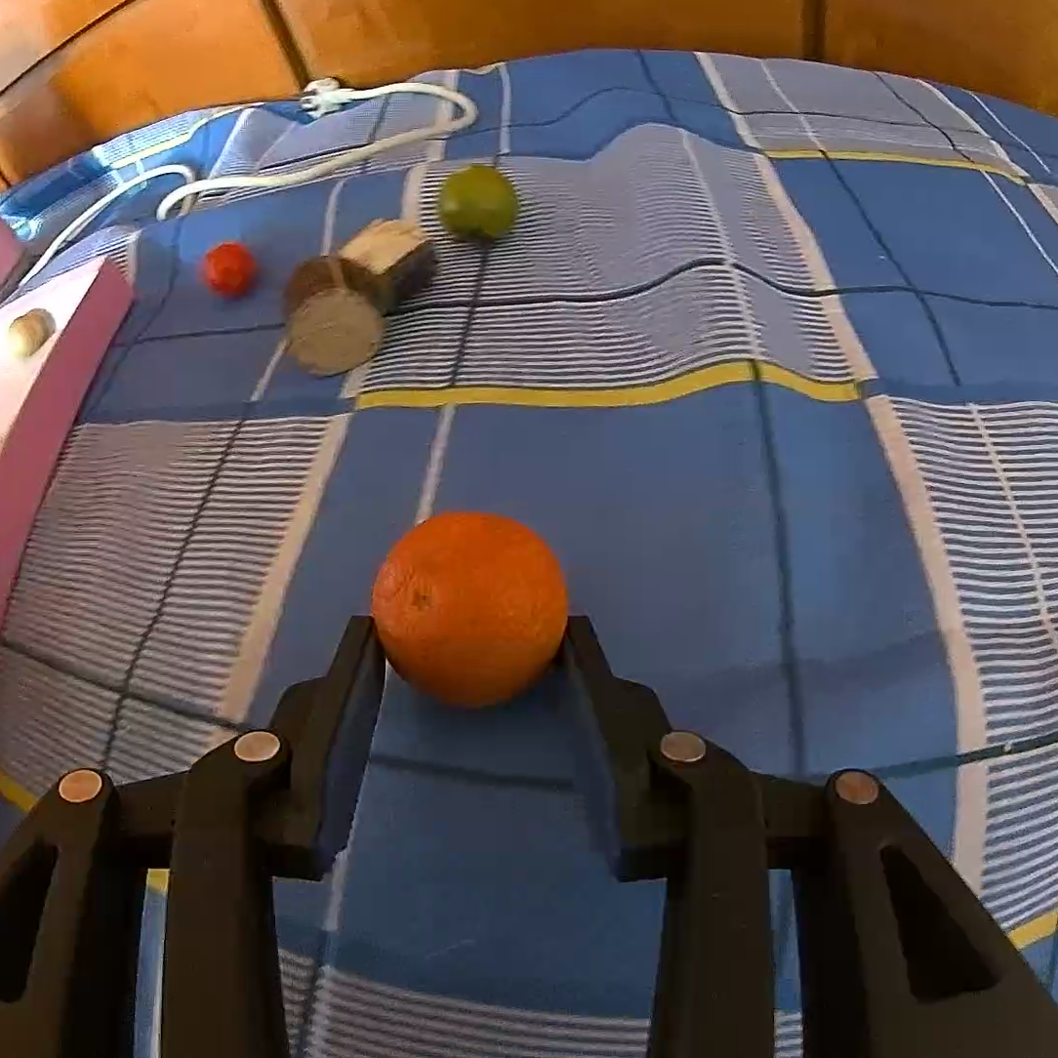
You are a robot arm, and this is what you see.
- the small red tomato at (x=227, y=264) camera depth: 9.7 in
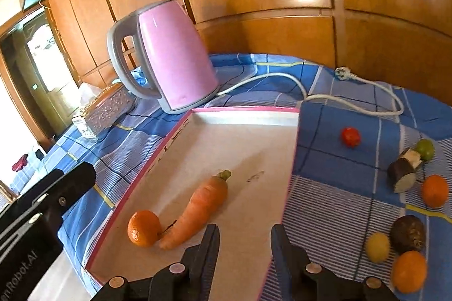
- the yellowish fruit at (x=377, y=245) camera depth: 5.8 in
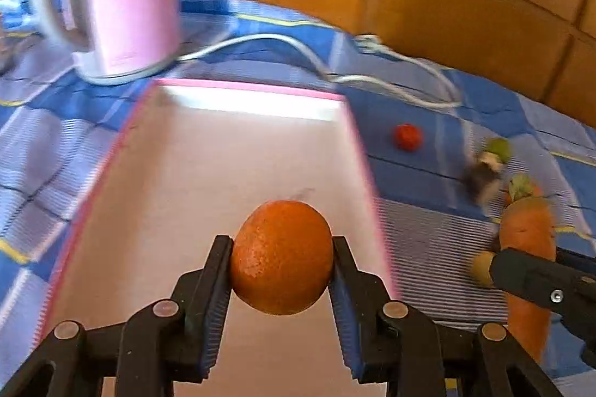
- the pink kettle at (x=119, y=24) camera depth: 12.2 in
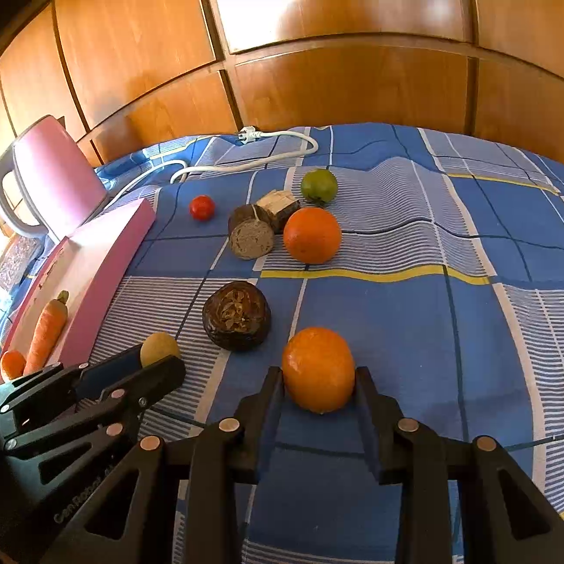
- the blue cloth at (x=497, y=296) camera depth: 5.7 in
